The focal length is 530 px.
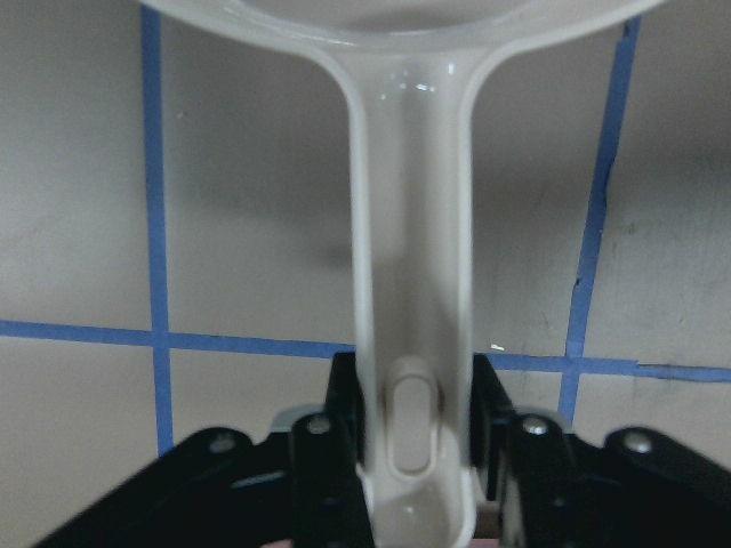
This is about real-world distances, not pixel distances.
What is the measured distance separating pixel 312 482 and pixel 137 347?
0.807 ft

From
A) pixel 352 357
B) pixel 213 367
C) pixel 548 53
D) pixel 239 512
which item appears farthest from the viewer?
pixel 213 367

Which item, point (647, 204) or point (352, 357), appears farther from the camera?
point (647, 204)

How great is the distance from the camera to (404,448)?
0.503 ft

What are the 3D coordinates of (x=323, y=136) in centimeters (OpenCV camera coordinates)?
(-2.5, -7.3, 28.2)

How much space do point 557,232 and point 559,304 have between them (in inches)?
1.58

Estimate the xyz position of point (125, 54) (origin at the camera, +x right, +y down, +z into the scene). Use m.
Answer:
(-0.129, -0.115, 0.277)

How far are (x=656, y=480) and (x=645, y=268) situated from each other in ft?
0.73

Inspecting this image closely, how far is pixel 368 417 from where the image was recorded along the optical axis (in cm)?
14.8

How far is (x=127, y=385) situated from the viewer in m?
0.31

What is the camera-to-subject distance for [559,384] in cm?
30.2

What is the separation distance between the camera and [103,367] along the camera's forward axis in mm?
304

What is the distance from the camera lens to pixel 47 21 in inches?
10.84

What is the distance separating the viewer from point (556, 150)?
0.28 meters

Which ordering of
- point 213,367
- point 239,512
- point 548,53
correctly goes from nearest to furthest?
point 239,512 → point 548,53 → point 213,367

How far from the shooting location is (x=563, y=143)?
281 millimetres

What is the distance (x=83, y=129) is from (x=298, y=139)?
0.380 feet

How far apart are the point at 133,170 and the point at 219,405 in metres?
0.14

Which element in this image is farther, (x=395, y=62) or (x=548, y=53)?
(x=548, y=53)

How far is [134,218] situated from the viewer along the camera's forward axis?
0.955 ft

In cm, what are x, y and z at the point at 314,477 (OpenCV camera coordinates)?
(-1.0, 3.6, 9.2)

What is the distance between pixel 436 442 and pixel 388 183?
77mm

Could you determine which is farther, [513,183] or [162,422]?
[162,422]
